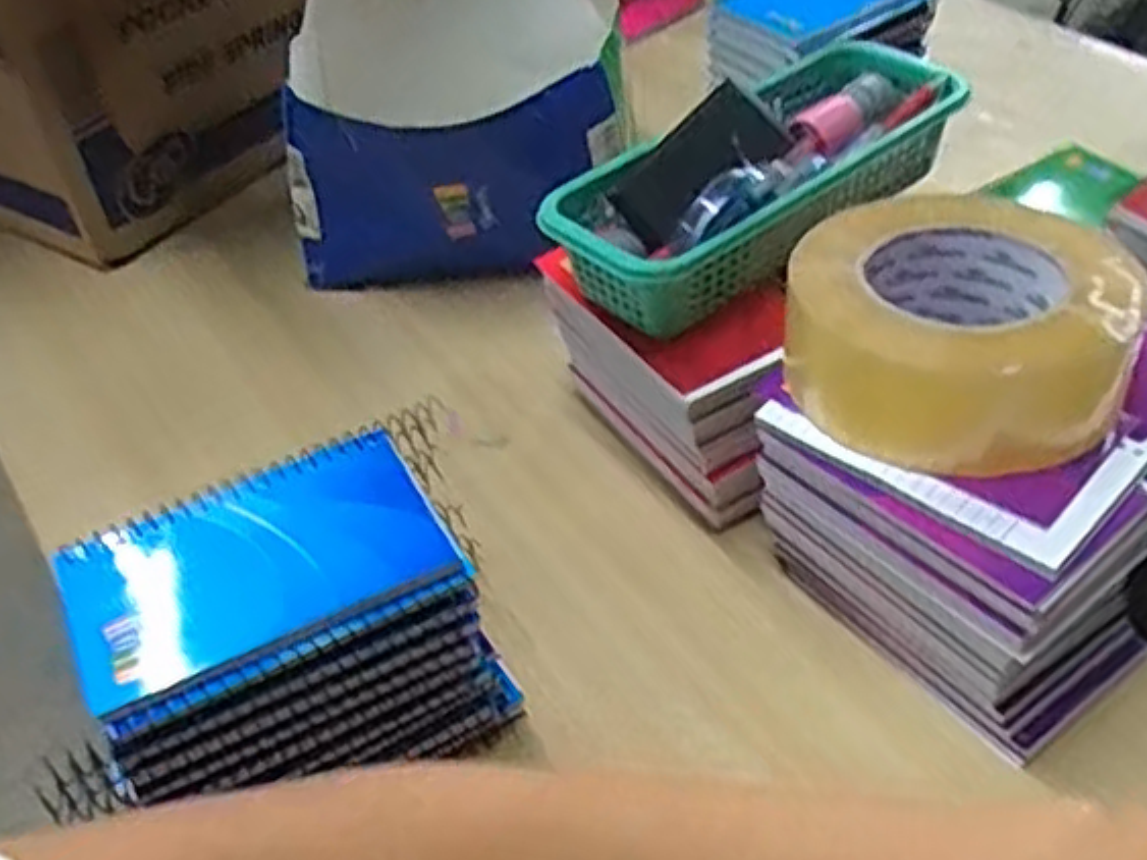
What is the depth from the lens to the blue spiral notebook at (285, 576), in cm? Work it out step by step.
Edge pixels: (70, 641), (424, 492)
True size parallel to the image plane ≈ 13.7 cm
Size in the image = √((424 − 70)² + (641 − 492)²) = 384 px
Focal length ≈ 1170 px
Depth = focal length × true size / size in the image = 1170 × 13.7 / 384 = 41.7 cm
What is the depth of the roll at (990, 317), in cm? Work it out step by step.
Edge pixels: (784, 324), (1146, 324)
True size parallel to the image plane ≈ 14.4 cm
Size in the image = 1146 − 784 = 362 px
Depth = focal length × true size / size in the image = 1170 × 14.4 / 362 = 46.5 cm
